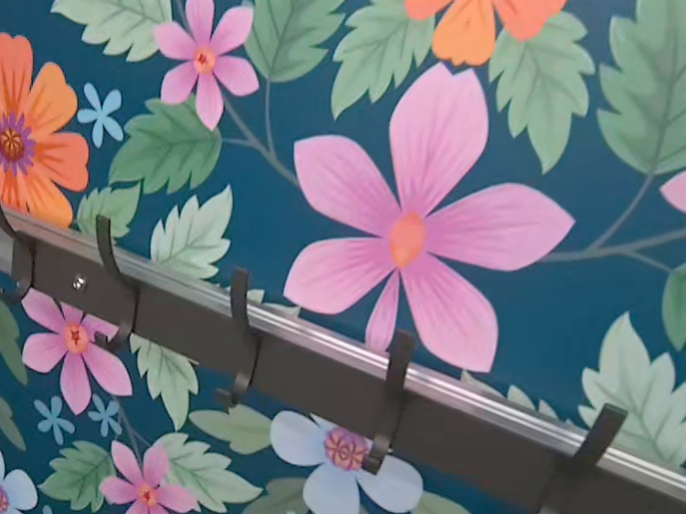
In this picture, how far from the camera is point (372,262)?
345 mm.
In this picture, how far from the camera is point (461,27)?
311 mm.
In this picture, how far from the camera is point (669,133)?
298 mm.
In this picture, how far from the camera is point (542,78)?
306 mm.
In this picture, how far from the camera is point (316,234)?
351 mm.
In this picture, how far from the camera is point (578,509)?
302 mm.
